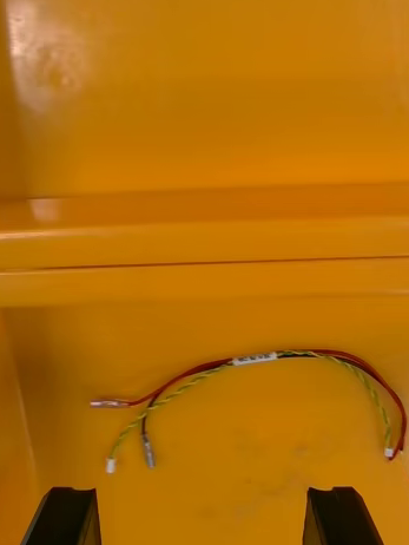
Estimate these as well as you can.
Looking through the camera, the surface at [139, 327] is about 25.2 cm away.
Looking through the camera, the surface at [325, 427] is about 26.3 cm away.
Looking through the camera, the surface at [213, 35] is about 21.1 cm away.
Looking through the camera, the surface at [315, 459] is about 27.0 cm away.
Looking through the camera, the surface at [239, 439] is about 26.8 cm away.
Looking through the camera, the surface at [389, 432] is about 26.1 cm away.
